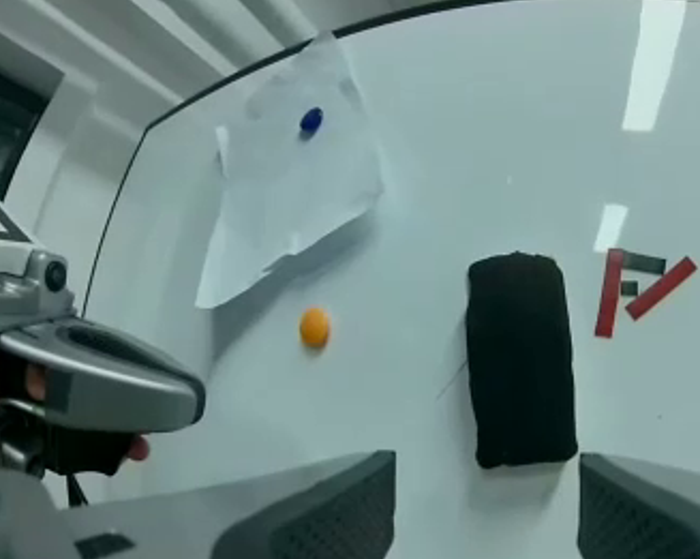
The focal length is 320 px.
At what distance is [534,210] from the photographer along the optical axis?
0.614 feet

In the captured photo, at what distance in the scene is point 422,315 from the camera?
21.8 centimetres

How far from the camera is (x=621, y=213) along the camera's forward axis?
0.492 feet

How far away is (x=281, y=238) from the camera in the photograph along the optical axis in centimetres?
31.1

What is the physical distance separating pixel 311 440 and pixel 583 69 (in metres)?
0.37

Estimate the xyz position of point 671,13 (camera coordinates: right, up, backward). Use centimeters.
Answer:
(25.9, 26.0, -14.7)

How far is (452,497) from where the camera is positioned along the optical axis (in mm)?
173

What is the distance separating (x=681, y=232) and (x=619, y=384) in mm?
104

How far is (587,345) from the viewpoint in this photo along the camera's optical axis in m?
0.15

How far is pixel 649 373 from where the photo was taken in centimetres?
12.0

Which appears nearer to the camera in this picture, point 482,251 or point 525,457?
point 525,457

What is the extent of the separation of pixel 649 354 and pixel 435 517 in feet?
0.56

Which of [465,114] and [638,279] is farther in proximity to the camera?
[465,114]

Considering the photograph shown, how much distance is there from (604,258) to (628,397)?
3.39 inches

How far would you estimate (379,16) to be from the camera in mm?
370

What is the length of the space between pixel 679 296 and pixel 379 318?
20.1 cm

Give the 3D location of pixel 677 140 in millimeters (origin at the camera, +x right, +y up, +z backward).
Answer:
(209, 103, -133)

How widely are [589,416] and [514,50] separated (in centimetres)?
31.0

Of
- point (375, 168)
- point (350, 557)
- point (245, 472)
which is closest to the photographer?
point (350, 557)

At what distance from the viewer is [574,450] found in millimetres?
116

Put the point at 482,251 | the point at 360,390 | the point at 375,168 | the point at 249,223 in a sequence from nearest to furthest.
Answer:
the point at 482,251 → the point at 360,390 → the point at 375,168 → the point at 249,223

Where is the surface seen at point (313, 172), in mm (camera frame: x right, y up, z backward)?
(-39, 104, -327)

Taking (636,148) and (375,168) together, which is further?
(375,168)
